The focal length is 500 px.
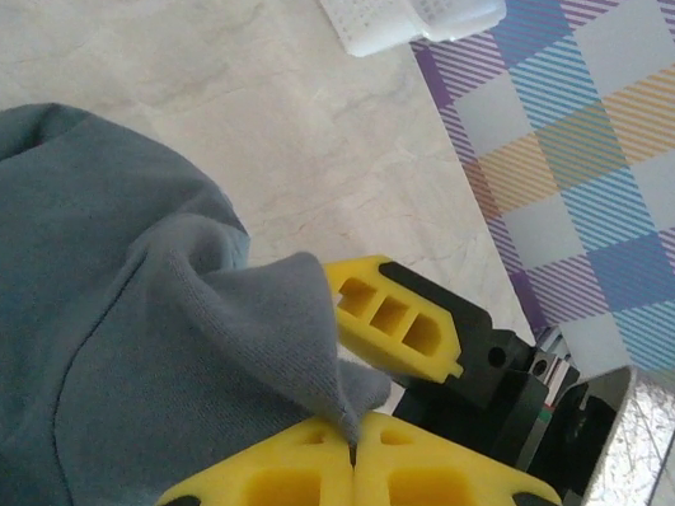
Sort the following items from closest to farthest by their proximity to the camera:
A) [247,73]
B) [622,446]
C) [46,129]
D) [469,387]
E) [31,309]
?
[622,446] < [469,387] < [31,309] < [46,129] < [247,73]

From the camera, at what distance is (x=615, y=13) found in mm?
552

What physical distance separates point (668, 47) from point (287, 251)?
477 mm

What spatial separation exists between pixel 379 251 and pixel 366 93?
182 millimetres

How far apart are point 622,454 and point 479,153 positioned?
2.139 feet

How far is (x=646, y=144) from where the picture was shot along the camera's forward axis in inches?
22.41

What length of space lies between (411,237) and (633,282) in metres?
0.318

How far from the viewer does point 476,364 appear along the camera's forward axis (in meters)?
0.147

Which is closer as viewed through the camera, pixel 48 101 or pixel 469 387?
pixel 469 387

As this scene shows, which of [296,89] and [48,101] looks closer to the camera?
[48,101]

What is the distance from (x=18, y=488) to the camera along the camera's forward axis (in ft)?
0.615

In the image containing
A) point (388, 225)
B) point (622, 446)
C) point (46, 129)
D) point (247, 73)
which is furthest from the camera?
point (388, 225)

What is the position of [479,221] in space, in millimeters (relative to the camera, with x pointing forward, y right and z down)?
(629, 181, -39)

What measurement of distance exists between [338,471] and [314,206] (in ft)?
1.239

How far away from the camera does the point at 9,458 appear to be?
7.37 inches

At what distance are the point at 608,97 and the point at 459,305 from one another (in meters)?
0.555

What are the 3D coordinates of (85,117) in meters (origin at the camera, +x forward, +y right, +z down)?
(0.276, -0.139, -0.075)

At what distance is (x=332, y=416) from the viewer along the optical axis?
3.21 inches

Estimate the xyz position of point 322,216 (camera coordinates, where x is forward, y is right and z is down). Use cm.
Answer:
(44.2, -1.3, -3.2)

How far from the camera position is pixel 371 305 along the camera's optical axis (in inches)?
5.80

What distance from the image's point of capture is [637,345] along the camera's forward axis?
25.03 inches

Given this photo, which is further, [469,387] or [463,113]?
[463,113]

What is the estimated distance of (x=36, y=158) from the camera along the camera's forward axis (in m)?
0.251
